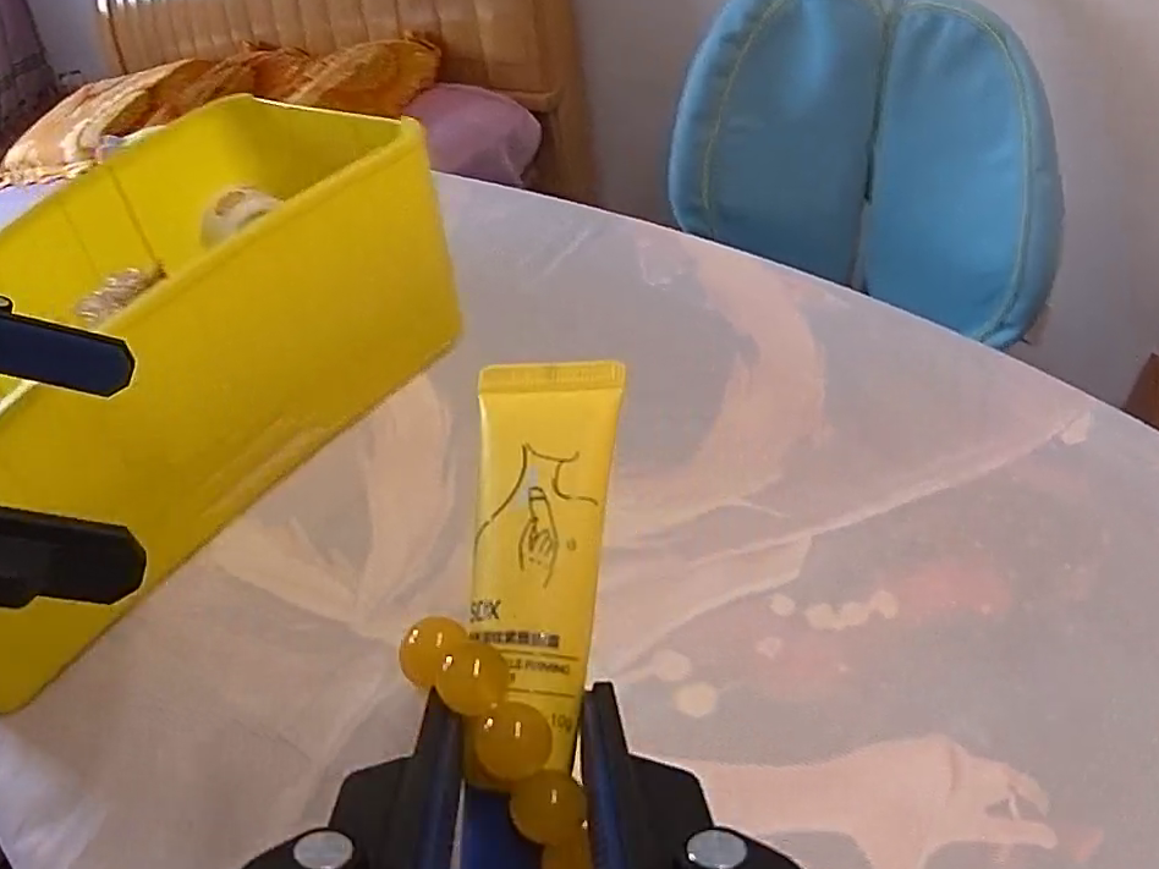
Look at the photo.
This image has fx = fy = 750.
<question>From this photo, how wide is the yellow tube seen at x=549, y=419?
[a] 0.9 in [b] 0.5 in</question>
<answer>a</answer>
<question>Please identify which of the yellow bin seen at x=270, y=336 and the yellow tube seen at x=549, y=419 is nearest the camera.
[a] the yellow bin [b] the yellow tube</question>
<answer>b</answer>
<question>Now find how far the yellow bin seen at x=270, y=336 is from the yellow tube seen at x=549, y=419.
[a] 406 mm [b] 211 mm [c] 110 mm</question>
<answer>b</answer>
